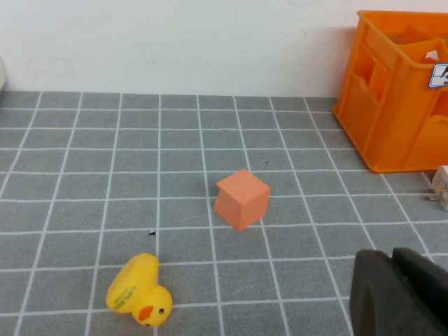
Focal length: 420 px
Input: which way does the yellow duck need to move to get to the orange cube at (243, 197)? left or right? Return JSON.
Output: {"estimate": "right"}
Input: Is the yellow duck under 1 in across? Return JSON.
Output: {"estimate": false}
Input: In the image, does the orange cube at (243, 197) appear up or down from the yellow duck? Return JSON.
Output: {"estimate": "up"}
